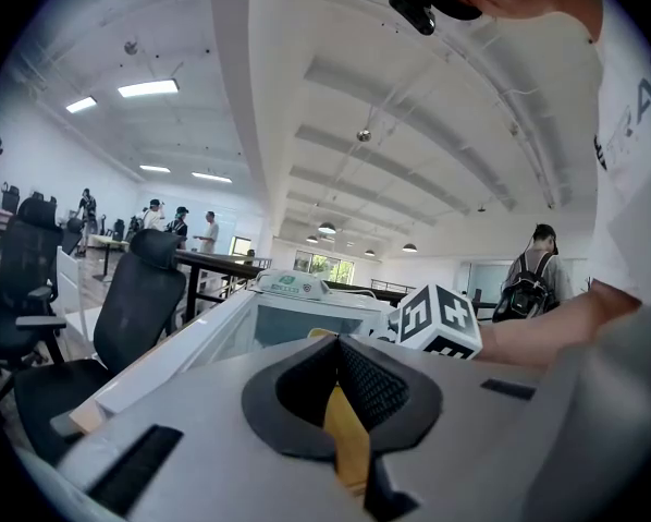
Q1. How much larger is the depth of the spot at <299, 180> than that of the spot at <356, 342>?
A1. Approximately 4.37 m.

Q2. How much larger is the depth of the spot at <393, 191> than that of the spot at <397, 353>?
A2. Approximately 4.15 m.

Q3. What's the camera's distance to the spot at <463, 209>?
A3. Approximately 3.88 m.

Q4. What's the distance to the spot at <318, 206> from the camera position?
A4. Approximately 5.35 m.

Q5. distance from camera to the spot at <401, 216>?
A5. Approximately 5.25 m.

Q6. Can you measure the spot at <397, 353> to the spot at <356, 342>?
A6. Approximately 0.03 m.

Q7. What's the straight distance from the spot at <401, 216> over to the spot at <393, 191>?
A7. Approximately 1.30 m.

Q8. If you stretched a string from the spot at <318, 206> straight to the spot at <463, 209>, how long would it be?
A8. Approximately 4.60 m.

